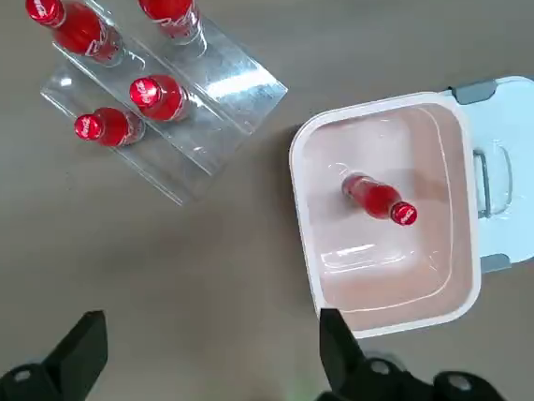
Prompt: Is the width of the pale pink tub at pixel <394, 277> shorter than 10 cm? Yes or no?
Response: no

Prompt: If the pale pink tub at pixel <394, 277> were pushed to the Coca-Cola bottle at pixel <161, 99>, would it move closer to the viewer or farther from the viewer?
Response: closer

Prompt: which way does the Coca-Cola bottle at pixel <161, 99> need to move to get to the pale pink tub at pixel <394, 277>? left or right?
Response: right

